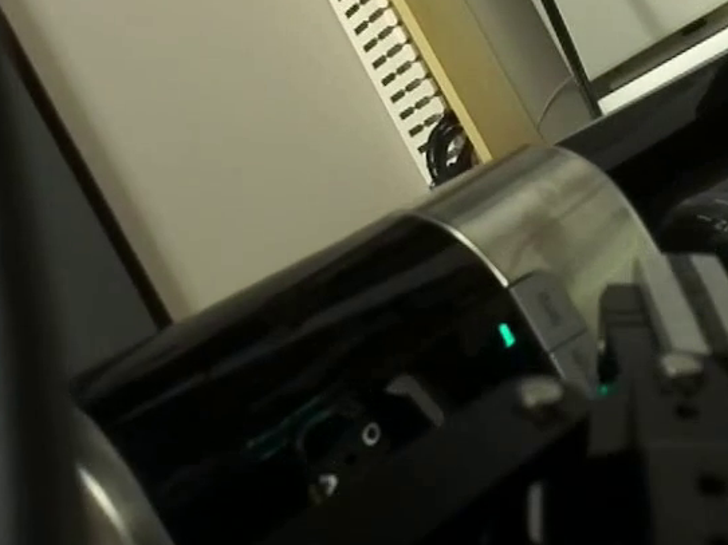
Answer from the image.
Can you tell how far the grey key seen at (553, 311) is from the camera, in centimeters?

21.0 centimeters.

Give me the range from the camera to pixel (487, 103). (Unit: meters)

0.635 meters.

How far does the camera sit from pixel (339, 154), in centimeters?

64.5 centimeters.

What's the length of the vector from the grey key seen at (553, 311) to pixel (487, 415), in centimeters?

9.8 centimeters.

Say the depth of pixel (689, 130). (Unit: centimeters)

34.8 centimeters.

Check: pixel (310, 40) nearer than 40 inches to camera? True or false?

True.

